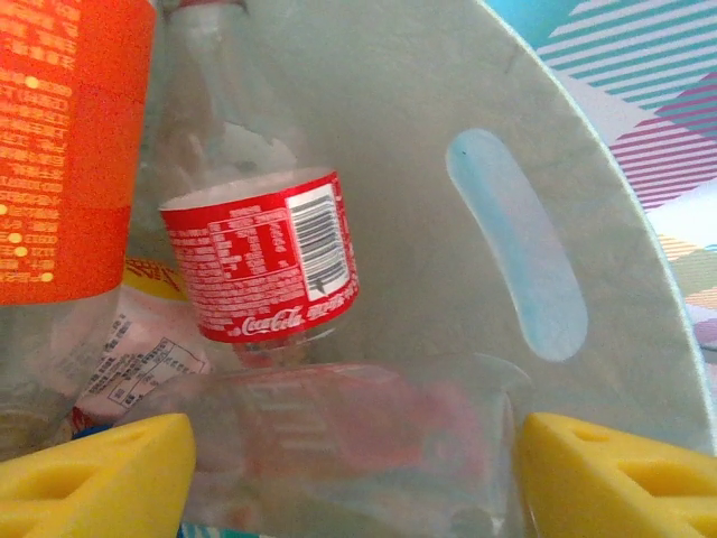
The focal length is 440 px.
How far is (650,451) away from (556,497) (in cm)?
1.8

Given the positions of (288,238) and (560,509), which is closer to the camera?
(560,509)

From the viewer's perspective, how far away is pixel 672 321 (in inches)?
4.51

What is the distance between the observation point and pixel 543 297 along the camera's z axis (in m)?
0.15

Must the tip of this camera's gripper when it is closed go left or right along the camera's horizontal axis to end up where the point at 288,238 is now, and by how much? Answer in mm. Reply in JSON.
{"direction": "left", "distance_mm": 20}

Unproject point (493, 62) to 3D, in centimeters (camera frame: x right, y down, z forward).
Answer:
(4.6, -6.7, 14.1)

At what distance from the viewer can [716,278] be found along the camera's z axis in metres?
0.43

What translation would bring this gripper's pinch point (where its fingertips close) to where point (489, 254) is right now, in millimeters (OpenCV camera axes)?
(51, -41, 74)

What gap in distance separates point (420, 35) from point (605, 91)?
0.15 metres

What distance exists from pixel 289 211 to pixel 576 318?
0.322 ft

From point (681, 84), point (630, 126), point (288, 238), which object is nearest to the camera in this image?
point (288, 238)

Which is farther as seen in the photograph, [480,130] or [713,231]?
[713,231]

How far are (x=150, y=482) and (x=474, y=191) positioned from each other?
13.8 cm

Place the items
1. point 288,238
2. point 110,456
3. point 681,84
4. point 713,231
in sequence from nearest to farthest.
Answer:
point 110,456
point 288,238
point 681,84
point 713,231

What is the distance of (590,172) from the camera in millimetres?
132

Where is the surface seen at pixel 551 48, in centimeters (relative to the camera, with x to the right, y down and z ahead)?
(9.9, -11.0, 21.6)

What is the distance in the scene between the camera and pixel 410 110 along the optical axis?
0.541 ft

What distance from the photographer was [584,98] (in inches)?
9.55

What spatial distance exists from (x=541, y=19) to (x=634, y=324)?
154mm

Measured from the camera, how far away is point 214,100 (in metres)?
0.15

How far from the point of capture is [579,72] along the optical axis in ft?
0.74

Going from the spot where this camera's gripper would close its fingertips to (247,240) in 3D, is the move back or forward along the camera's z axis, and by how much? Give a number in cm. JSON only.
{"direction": "forward", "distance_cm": 4.0}

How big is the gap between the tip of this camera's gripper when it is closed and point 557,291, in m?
0.09

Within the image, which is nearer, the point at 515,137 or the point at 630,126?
the point at 515,137

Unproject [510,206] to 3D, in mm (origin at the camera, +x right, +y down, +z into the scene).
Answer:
(56, -23, 157)

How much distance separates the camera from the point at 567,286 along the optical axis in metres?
0.14

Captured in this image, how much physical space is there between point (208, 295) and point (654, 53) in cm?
23.8
